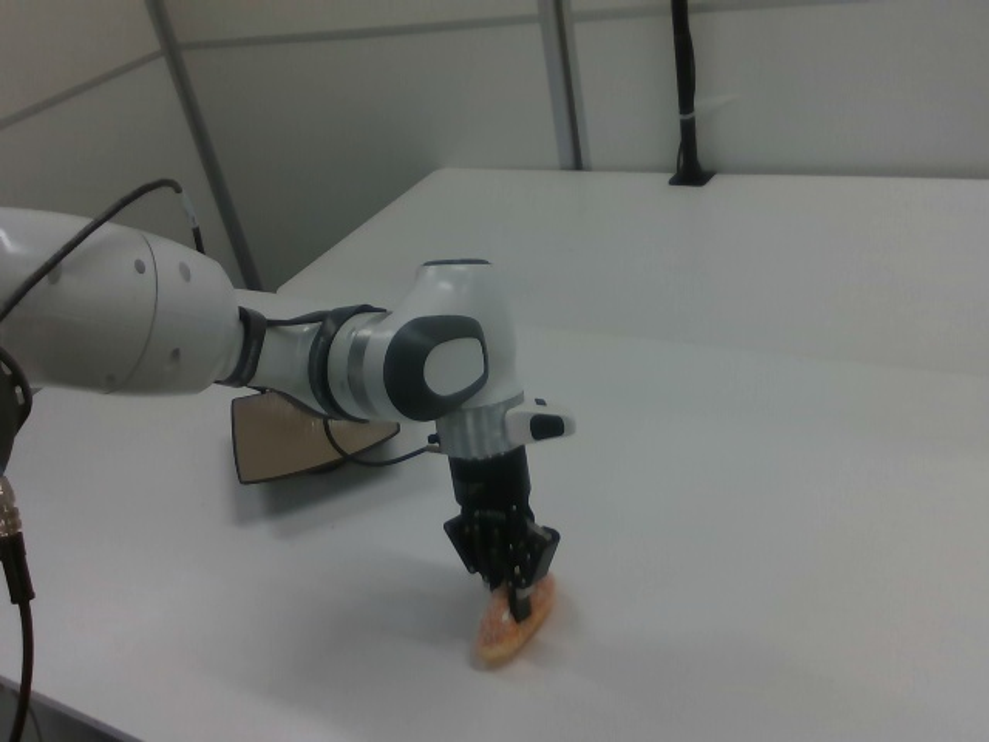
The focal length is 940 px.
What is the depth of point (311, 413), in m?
0.855
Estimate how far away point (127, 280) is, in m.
0.567
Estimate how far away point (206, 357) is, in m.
0.614
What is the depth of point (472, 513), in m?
0.916
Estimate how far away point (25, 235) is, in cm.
53.6
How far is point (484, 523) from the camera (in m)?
0.908
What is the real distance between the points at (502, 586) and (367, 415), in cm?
24.9
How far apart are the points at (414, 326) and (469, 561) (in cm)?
28.6
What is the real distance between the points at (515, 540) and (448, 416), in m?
0.138
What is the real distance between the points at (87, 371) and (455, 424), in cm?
35.4
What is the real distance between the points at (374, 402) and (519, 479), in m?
0.177
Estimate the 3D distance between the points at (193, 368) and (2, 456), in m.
0.140
